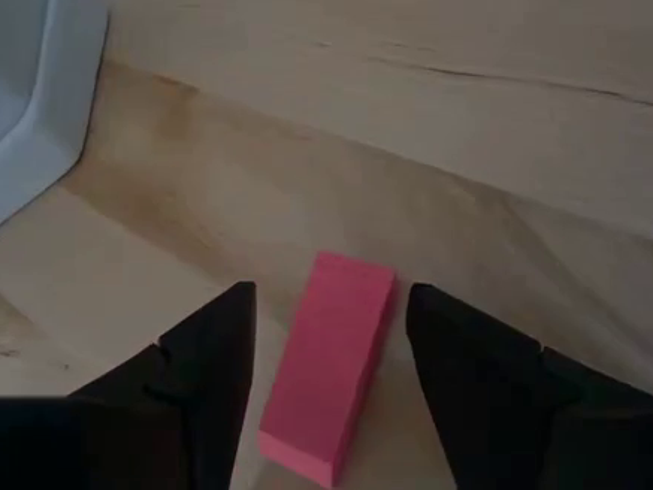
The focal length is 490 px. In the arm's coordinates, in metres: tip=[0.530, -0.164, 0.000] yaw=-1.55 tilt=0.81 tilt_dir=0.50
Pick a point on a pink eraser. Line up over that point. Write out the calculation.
Pink eraser: pixel (330, 359)
Going straight down, the gripper lands at: (343, 309)
Gap right in the picture ~ -0.001 m
Gap up in the picture ~ -0.011 m
Picture right, in the arm's axes = (cos(yaw), sin(yaw)) = (cos(-1.55), sin(-1.55)) = (0.021, -1.000)
Picture up, in the arm's axes = (-sin(yaw), cos(yaw)) = (1.000, 0.021)
Move = gap right * picture right + gap up * picture up = -0.001 * (0.021, -1.000) + (-0.011) * (1.000, 0.021) = (-0.011, 0.001) m
New position = tip + move = (0.530, -0.164) + (-0.011, 0.001) = (0.519, -0.163) m
Distance to move = sqrt((-0.011)**2 + 0.001**2) = 0.011 m
Lined up to begin with (within 0.02 m)? 0.011 < 0.02, so yes
